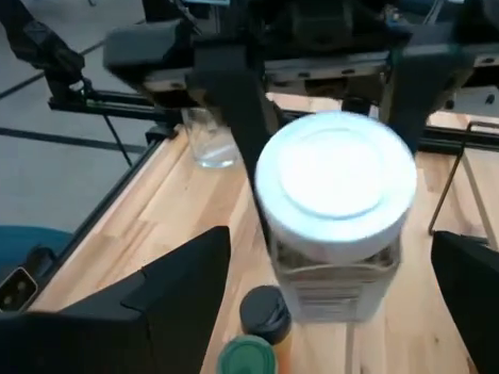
Check which of the green-lidded jar at (248, 357) and the lid at (335, 177) is farther from the camera.
green-lidded jar
Jaw opening for the lid at (335, 177)? Answer in millimetres.
44
